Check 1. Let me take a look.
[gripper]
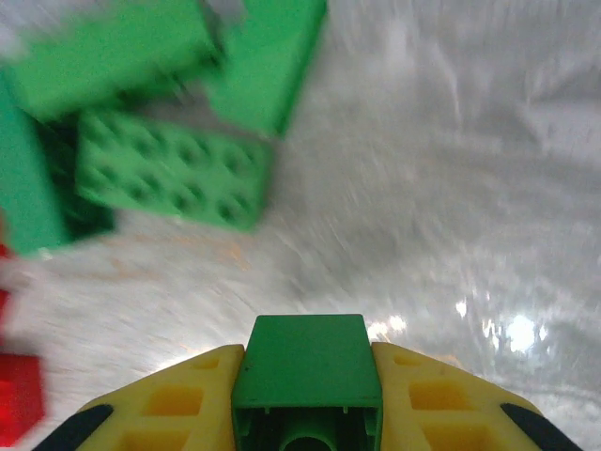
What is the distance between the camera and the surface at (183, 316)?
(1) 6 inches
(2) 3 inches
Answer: 1
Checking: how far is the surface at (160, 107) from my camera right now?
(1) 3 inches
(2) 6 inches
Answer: 2
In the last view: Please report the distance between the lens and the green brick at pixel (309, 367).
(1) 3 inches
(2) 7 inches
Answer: 1
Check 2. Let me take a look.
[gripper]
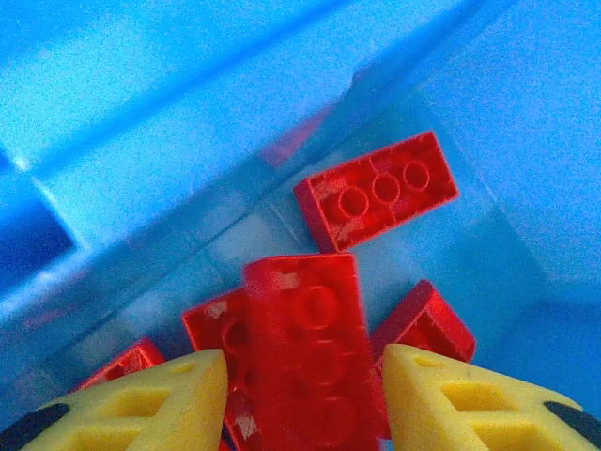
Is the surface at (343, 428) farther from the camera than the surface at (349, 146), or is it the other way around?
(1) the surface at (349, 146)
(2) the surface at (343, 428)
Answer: 1
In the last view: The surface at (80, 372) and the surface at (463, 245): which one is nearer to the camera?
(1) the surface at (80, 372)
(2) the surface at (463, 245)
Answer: 1
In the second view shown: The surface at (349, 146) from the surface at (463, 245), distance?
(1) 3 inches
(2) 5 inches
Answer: 1
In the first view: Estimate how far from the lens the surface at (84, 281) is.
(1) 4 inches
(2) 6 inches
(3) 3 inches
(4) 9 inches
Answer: 2
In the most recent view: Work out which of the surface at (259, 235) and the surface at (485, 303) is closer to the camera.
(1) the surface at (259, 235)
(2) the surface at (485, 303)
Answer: 1
